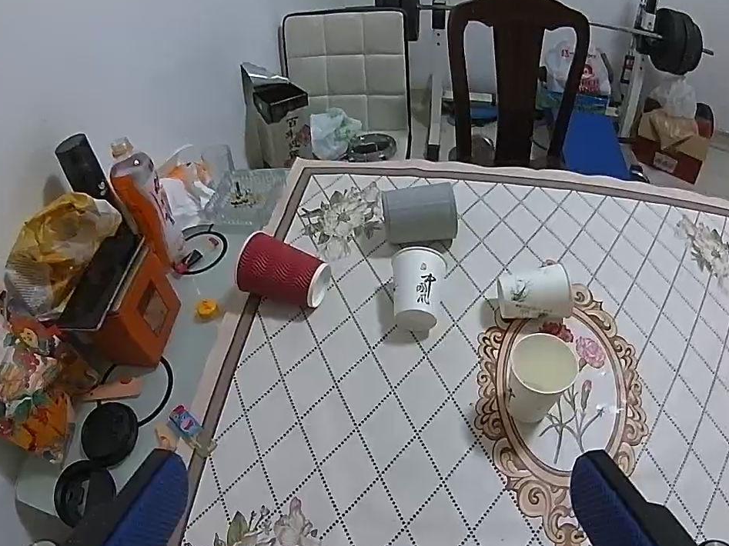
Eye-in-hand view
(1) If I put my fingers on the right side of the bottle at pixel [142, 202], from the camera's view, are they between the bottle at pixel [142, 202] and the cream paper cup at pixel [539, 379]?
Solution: Yes
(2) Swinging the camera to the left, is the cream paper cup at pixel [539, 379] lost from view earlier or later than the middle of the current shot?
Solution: Earlier
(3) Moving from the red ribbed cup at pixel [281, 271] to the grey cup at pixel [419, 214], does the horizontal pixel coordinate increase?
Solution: Yes
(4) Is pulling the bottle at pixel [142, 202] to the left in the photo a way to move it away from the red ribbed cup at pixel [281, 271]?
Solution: Yes
